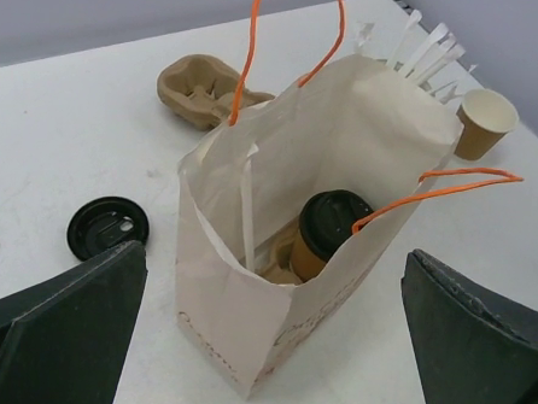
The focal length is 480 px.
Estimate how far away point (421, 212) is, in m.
0.67
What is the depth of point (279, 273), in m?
0.54
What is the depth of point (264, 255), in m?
0.56
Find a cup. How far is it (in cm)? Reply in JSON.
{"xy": [487, 115], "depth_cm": 70.0}
